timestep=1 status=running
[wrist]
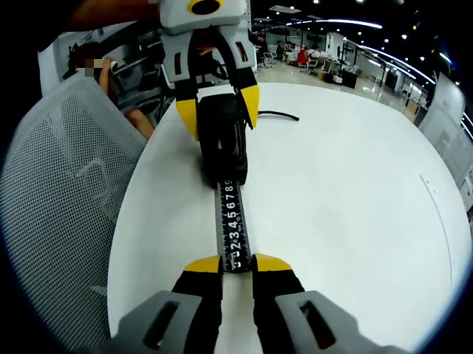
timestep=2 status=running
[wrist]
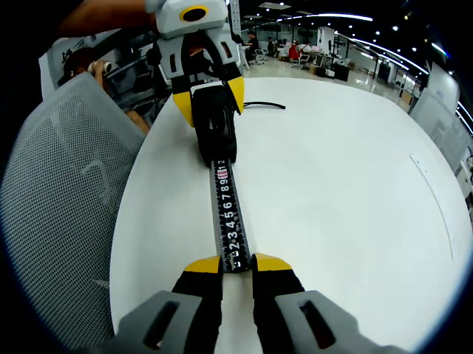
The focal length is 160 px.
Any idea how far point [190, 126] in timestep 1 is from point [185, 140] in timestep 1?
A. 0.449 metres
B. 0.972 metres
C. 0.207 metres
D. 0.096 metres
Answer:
D
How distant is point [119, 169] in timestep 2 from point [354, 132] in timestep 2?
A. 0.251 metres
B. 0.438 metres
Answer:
B
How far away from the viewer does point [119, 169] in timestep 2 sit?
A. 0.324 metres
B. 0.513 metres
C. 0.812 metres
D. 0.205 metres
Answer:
D
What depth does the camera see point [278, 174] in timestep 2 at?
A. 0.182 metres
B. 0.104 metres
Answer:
A
